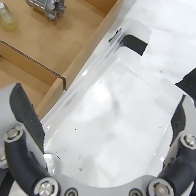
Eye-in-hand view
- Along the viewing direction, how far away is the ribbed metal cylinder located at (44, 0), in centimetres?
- I'd say 26.4 cm.
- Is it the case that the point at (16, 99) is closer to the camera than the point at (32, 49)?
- yes
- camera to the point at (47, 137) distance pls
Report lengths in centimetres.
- Somewhere near 24.7 cm.
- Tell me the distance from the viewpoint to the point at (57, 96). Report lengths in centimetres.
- The point at (57, 96) sits about 24.2 cm away.
